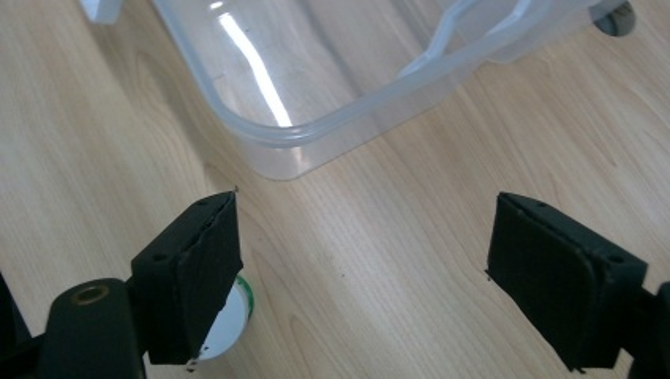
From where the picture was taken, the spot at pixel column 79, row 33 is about 24 cm away.
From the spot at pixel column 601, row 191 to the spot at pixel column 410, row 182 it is 16 cm.
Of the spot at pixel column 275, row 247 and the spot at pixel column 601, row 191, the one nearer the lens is the spot at pixel column 275, row 247.
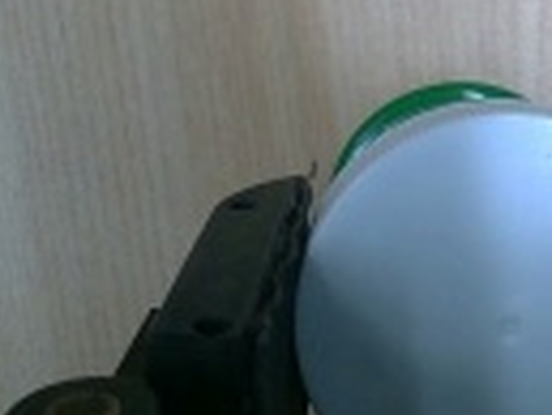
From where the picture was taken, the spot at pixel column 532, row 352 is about 8 cm away.
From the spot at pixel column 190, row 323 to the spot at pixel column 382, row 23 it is 9 cm.
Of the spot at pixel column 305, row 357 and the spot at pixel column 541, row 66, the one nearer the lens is the spot at pixel column 305, row 357.
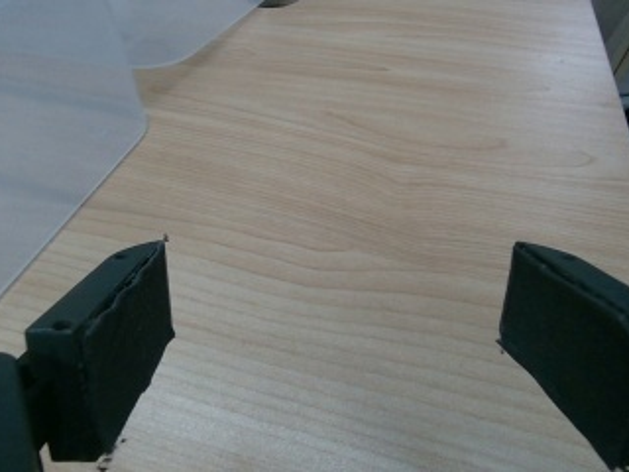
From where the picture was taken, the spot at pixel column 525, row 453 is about 13 cm away.
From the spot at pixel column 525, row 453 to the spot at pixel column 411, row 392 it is 4 cm.
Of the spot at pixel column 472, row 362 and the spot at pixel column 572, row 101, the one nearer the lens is the spot at pixel column 472, row 362.
